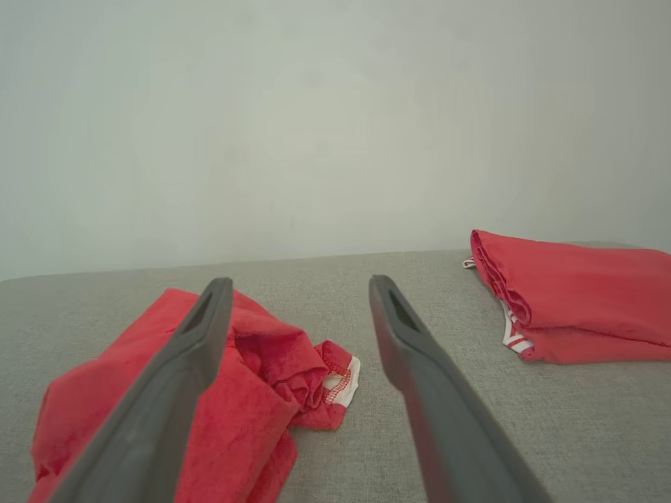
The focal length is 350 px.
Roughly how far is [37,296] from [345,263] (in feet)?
1.42

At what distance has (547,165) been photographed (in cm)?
55.5

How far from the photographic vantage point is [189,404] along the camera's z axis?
72 mm

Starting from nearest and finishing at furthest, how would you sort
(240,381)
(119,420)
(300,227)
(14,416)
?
(119,420) < (240,381) < (14,416) < (300,227)

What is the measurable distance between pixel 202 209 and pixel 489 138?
49.3cm

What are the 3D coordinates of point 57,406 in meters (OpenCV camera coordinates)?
(-0.149, 0.083, 0.163)

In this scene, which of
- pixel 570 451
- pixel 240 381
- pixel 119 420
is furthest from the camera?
pixel 570 451

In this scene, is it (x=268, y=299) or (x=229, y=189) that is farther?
(x=229, y=189)

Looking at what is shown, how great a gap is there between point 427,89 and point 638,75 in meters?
0.29

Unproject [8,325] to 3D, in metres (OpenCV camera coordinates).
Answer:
(-0.398, 0.089, 0.370)

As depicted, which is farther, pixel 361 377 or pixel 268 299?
pixel 268 299

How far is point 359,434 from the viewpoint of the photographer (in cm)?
21.8

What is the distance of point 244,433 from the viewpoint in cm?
16.5

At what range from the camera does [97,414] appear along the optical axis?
0.535 ft

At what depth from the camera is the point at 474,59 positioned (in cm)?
50.5

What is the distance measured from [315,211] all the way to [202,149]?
21.8 centimetres

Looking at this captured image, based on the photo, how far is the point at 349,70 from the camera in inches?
20.44

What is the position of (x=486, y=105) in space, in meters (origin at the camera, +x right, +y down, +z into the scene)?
(0.221, -0.215, 0.528)

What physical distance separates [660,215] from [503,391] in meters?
0.55

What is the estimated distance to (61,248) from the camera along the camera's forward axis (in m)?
0.67

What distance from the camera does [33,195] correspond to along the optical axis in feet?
2.06

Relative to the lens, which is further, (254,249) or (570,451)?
(254,249)

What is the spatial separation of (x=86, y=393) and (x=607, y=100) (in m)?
0.69
